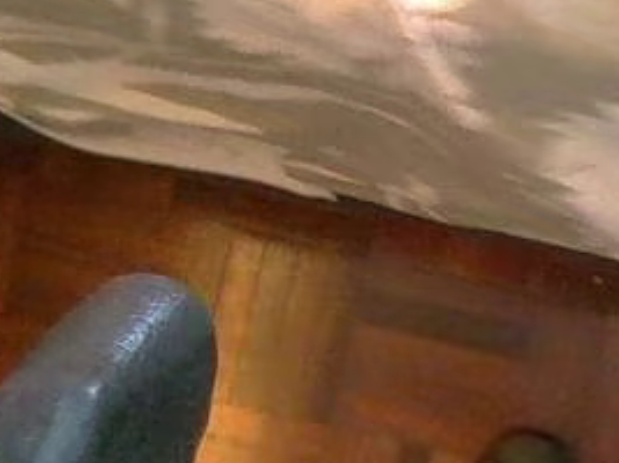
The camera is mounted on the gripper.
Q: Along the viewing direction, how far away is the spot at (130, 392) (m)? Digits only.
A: 0.079
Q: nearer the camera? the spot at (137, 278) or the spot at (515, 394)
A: spot at (137, 278)
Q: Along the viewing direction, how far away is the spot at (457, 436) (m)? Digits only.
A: 0.660
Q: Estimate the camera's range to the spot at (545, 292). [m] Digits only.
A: 0.659
